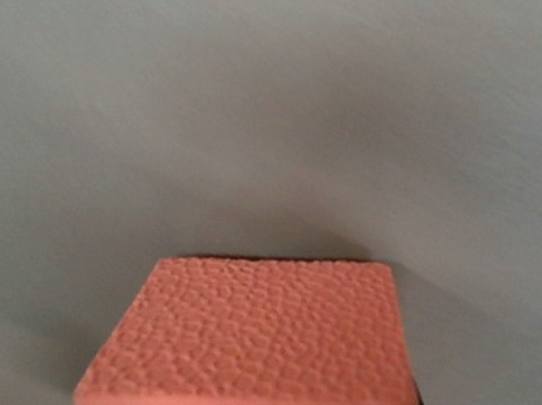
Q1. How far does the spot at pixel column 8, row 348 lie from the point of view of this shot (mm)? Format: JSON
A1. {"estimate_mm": 182}

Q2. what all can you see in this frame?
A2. Just a reddish-orange block-like object with a bumpy face, against plain grey.

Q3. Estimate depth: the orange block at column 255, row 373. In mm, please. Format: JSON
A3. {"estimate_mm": 108}

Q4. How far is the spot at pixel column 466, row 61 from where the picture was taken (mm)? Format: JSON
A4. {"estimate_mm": 143}

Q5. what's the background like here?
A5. plain grey surface

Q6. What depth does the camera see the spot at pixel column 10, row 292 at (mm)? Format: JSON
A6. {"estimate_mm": 176}

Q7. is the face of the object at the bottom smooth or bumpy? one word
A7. bumpy

